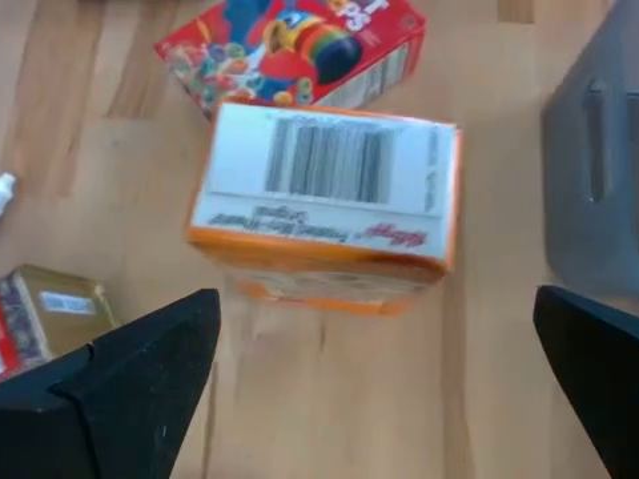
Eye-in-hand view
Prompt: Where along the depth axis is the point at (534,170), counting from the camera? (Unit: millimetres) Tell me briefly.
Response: The depth is 237 millimetres.

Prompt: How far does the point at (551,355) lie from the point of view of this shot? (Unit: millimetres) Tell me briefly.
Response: That's 98 millimetres.

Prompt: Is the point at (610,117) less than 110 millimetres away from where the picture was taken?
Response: no

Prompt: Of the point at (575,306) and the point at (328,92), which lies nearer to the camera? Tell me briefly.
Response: The point at (575,306) sits closer.

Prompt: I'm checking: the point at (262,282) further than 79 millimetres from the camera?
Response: yes

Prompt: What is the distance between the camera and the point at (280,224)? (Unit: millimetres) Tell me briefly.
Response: The depth is 110 millimetres.

